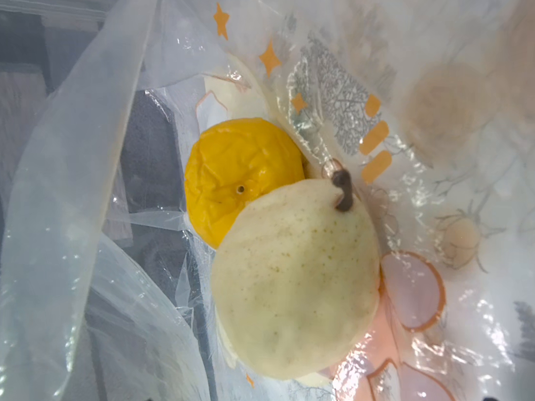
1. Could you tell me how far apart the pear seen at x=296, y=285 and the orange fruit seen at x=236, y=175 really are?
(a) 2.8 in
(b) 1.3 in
a
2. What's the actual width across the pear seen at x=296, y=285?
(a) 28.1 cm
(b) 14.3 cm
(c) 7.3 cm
c
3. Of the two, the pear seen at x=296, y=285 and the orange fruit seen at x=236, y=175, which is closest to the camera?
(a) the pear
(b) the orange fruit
a
